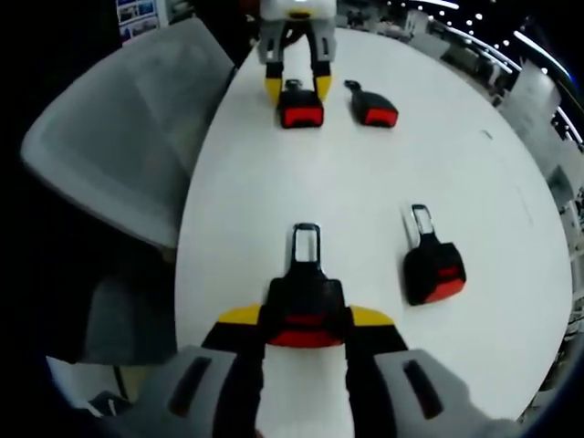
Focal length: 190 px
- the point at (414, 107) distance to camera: 0.264 metres
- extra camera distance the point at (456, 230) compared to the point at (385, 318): 0.072 metres
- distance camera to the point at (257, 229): 0.155 metres
